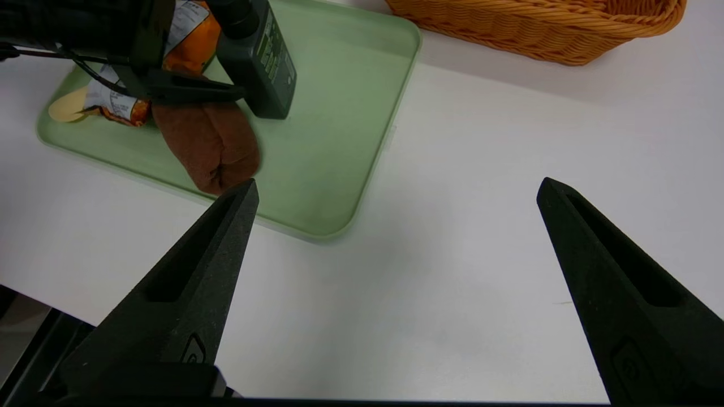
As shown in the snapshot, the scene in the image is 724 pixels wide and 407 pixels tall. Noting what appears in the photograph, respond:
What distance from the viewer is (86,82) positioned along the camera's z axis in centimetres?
42.4

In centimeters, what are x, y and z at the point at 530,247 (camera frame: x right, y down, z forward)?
(14.8, 3.7, 32.8)

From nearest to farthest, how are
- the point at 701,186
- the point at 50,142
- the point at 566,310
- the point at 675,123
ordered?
the point at 566,310 → the point at 701,186 → the point at 675,123 → the point at 50,142

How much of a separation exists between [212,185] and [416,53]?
253mm

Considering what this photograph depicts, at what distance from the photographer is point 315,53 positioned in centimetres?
41.3

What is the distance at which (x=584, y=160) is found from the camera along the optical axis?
35.0cm

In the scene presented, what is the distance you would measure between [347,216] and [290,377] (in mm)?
149

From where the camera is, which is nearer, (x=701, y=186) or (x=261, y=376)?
(x=261, y=376)

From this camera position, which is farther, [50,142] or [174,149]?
[50,142]

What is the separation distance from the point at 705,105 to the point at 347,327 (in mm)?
407

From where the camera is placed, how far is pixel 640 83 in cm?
37.1

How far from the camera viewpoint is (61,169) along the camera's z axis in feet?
1.291

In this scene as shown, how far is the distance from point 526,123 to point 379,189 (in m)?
0.163

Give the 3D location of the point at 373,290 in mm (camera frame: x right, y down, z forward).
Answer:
(8, 75, 327)

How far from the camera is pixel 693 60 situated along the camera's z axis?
1.228 ft

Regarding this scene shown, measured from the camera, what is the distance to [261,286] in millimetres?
337

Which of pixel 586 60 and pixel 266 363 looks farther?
pixel 586 60

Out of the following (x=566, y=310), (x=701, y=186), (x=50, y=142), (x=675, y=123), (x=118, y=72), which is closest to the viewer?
(x=118, y=72)

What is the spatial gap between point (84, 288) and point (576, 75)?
53.6 centimetres

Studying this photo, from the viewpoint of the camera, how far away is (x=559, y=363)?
29.6cm

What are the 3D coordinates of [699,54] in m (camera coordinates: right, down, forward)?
(0.345, -0.157, 0.376)

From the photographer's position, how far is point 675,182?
0.336 metres

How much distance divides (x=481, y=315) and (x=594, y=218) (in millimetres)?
238
